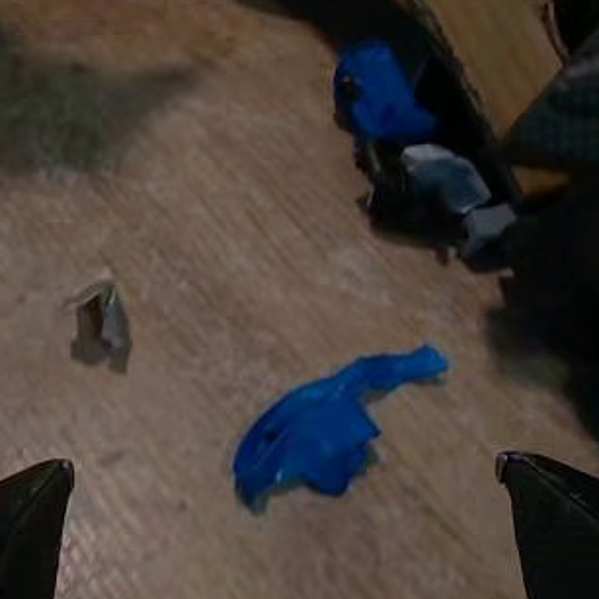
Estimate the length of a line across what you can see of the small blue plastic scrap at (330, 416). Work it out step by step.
Actual size ~ 2.0 cm
Edges: (300, 386), (368, 454)
Size in pixels = sqrt((368 - 300)**2 + (454 - 386)**2) = 96 px
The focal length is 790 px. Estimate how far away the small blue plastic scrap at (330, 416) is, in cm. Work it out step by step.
Distance = focal length * actual size / size in pixels = 790 * 2.0 / 96 = 16.5 cm
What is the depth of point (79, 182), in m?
0.208
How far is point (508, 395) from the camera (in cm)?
18.0
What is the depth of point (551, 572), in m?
0.095
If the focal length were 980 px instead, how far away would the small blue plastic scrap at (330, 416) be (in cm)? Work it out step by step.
Distance = focal length * actual size / size in pixels = 980 * 2.0 / 96 = 20.4 cm
